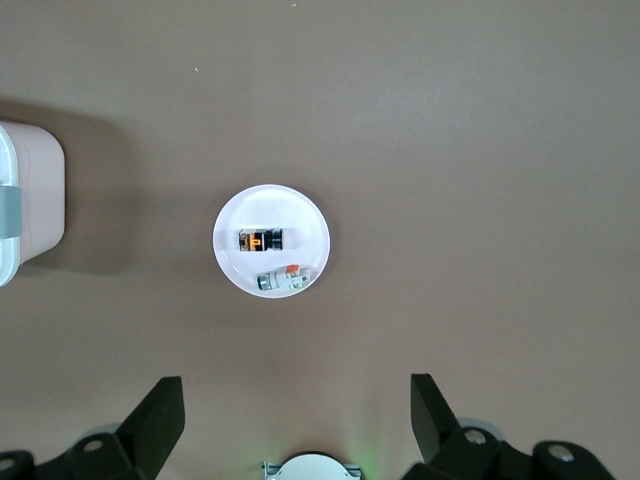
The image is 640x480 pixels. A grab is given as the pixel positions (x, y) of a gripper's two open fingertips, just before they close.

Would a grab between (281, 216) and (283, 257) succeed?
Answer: Yes

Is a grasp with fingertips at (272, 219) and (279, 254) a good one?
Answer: Yes

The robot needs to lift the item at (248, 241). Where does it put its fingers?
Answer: [[260, 222], [263, 252]]

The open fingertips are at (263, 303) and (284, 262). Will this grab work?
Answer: No

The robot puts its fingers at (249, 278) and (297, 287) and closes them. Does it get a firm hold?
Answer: No

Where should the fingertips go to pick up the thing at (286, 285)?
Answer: [[269, 257], [295, 303]]

